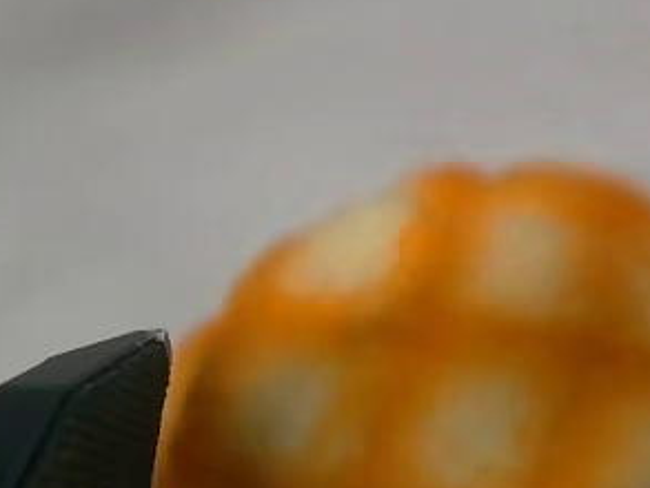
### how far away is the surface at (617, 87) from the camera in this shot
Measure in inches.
6.0in

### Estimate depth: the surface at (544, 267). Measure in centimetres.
8.8cm

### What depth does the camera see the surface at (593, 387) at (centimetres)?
8.1cm

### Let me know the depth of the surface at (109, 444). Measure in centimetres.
8.0cm

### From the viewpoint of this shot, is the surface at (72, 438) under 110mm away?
yep

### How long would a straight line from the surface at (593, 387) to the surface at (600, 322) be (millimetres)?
7mm

